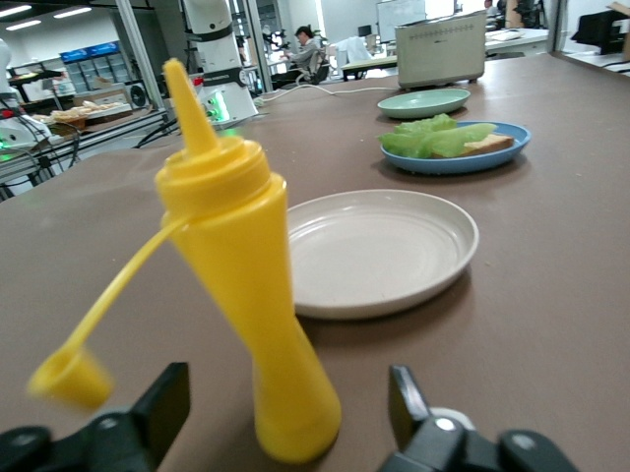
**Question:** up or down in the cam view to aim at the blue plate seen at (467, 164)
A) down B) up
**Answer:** B

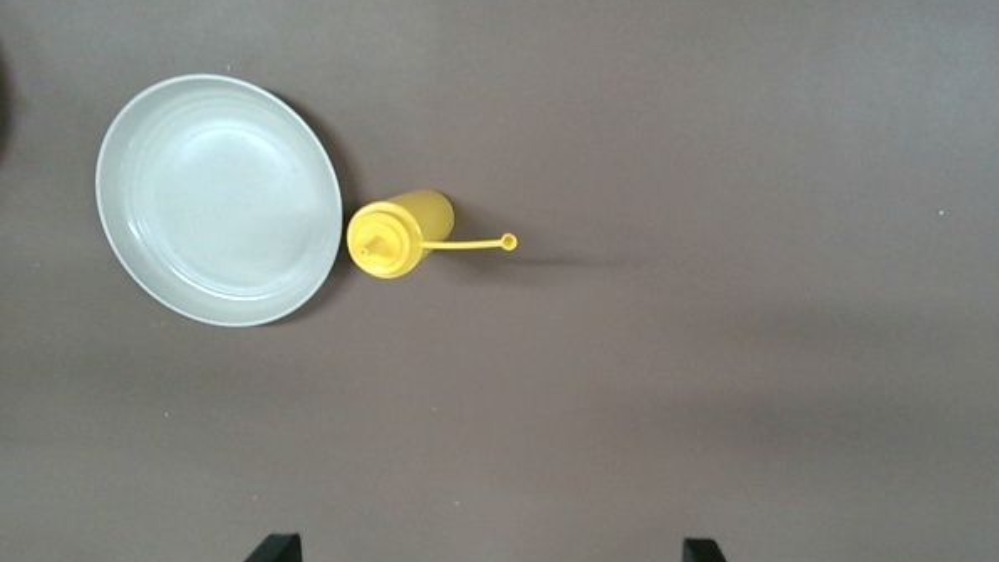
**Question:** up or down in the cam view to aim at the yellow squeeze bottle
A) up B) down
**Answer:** A

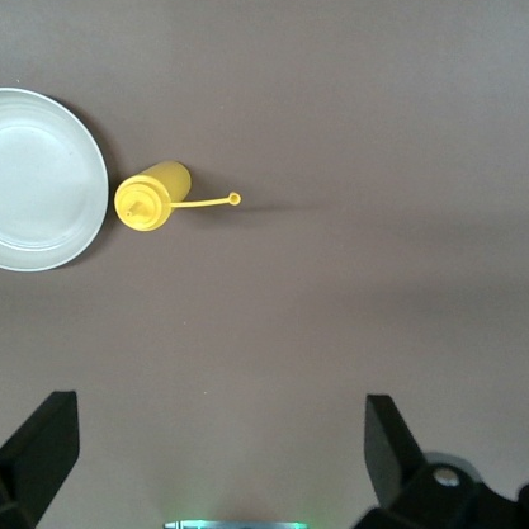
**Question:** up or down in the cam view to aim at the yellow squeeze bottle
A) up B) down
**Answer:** A

